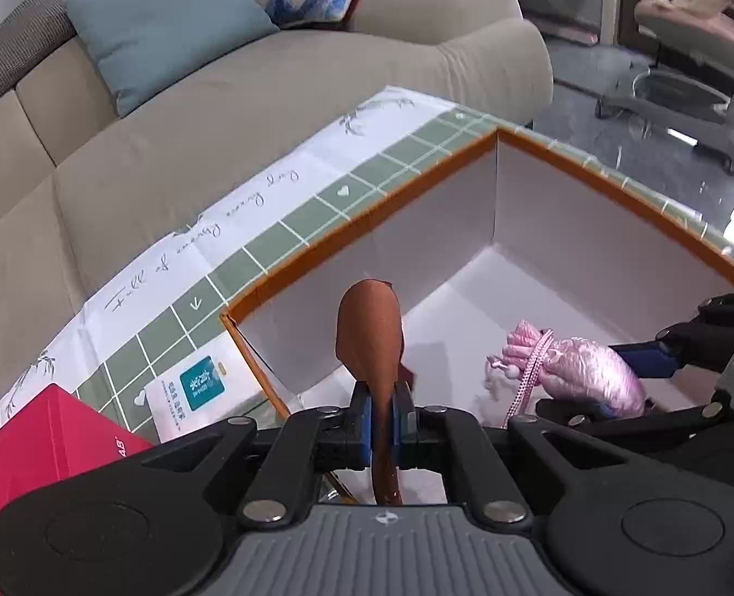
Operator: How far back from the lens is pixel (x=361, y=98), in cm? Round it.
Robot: 55
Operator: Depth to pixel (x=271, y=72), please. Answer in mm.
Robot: 641
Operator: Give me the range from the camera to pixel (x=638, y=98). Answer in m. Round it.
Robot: 0.93
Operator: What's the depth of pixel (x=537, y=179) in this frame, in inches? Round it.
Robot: 9
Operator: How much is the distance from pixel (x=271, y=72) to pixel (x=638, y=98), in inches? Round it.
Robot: 42
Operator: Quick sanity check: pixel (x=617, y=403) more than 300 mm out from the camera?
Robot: no
